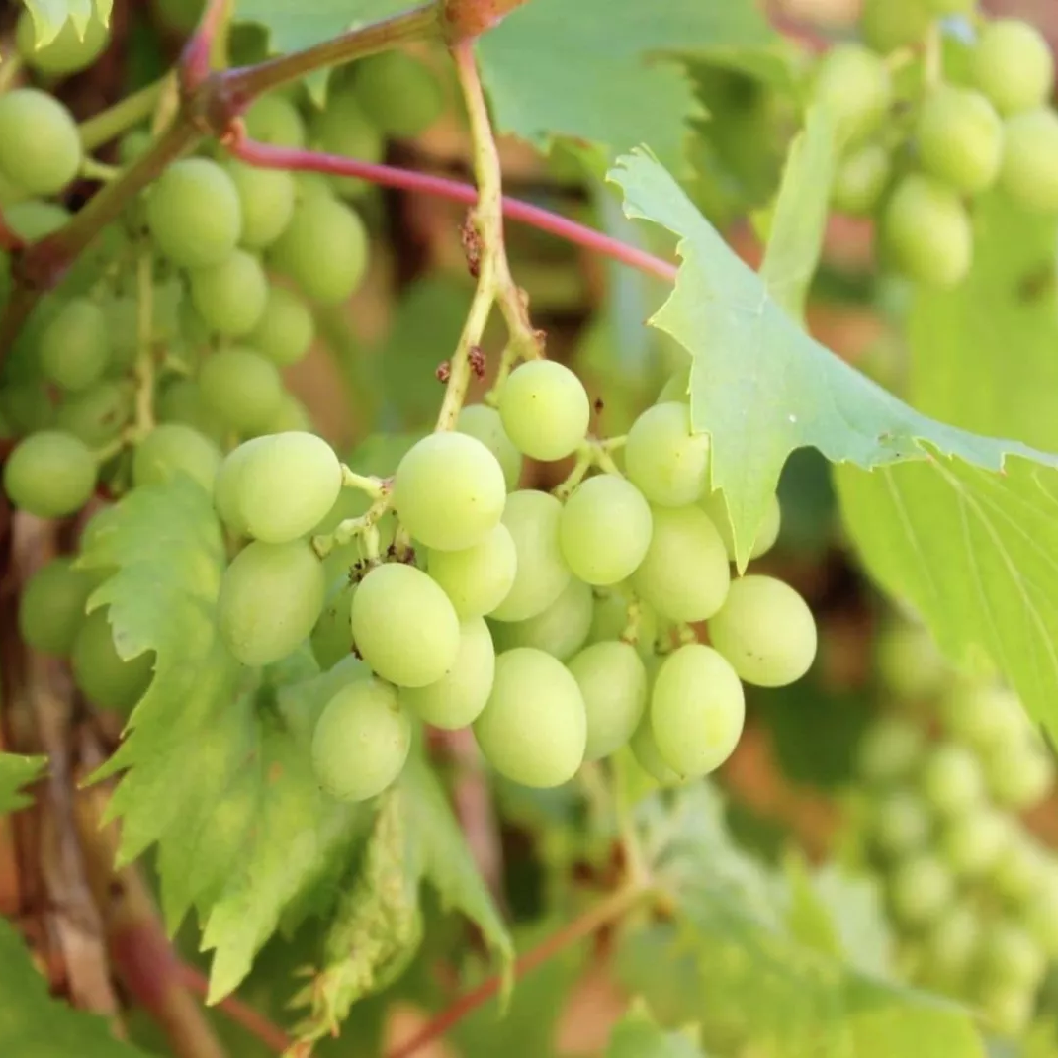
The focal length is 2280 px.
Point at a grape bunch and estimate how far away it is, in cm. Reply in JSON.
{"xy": [966, 837], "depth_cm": 56.5}
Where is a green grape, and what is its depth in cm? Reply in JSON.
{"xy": [696, 710], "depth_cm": 30.5}
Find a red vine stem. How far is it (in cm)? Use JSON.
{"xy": [455, 194], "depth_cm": 32.5}
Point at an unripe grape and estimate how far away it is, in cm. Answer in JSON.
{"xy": [533, 720], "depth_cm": 29.4}
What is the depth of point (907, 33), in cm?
42.4
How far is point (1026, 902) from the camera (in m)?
0.558
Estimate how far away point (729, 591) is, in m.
0.314
